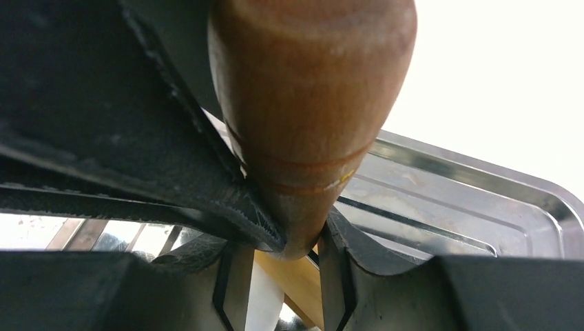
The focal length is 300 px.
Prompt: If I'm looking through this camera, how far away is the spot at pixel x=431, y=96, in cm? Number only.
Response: 27.2

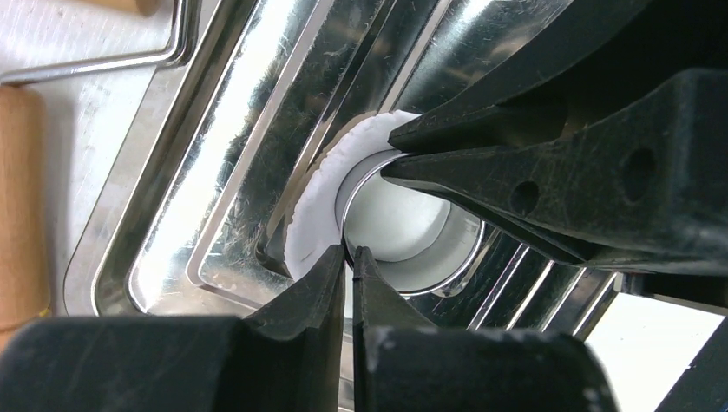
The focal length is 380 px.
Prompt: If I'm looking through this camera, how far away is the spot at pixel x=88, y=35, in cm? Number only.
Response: 13.8

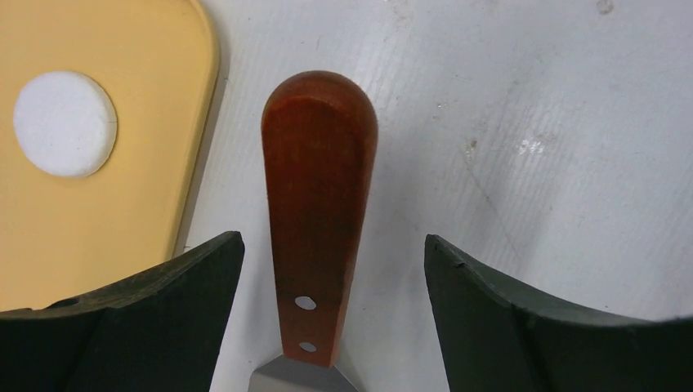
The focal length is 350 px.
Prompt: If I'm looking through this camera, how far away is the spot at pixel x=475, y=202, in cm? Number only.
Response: 17.0

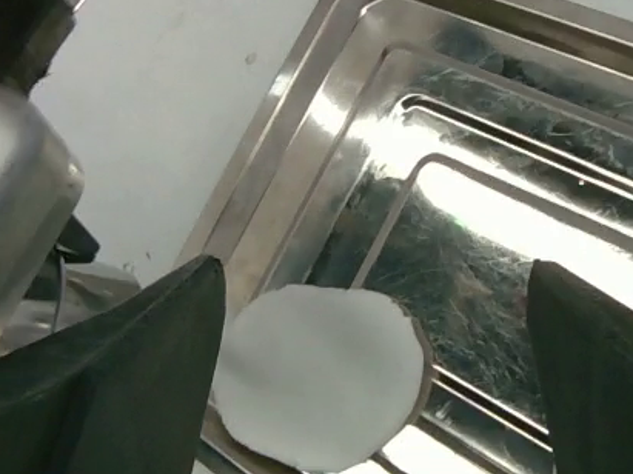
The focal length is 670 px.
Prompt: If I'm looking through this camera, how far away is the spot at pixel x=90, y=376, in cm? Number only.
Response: 8.4

